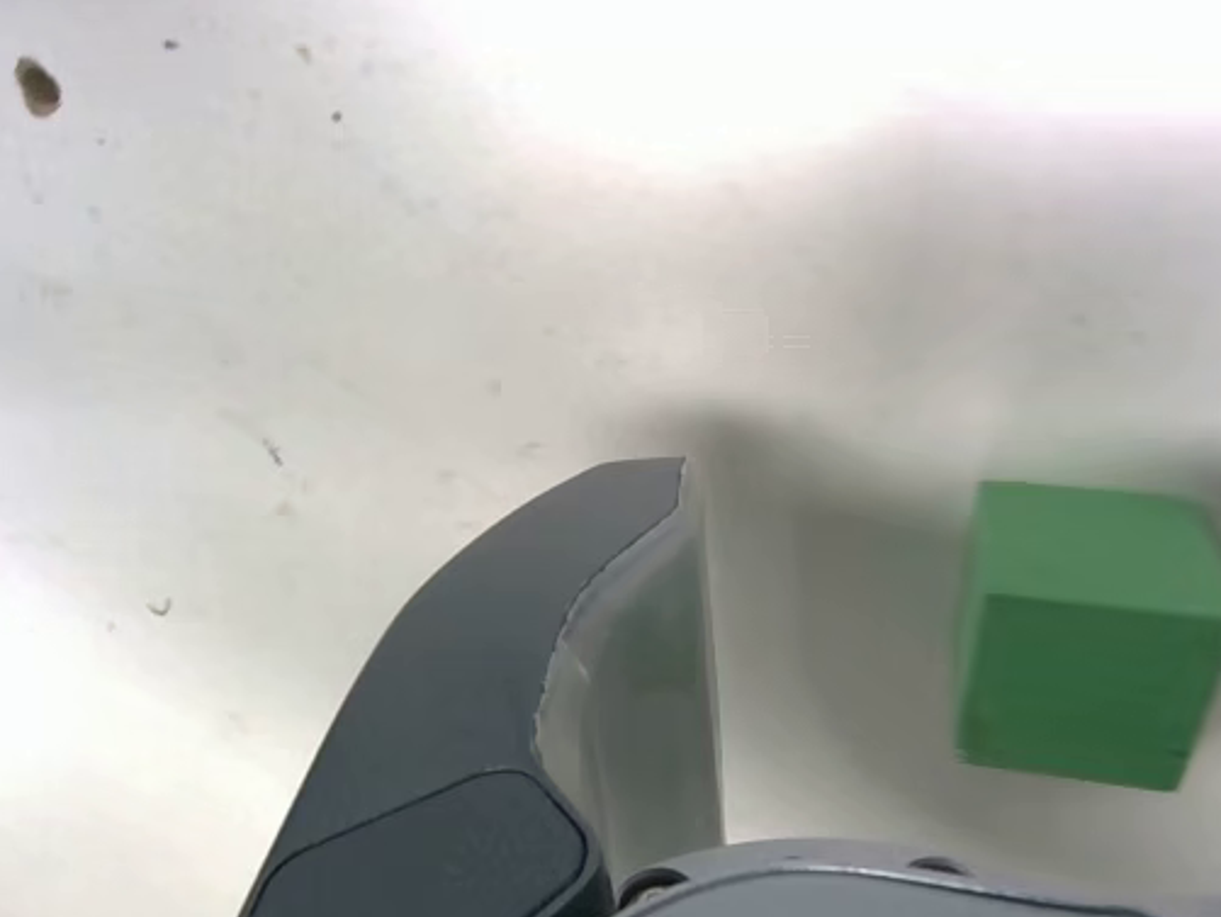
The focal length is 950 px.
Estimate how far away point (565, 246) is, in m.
0.180
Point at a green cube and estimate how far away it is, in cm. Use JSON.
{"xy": [1103, 609], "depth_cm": 15.4}
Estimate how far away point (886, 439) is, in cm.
18.7
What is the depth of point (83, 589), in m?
0.270
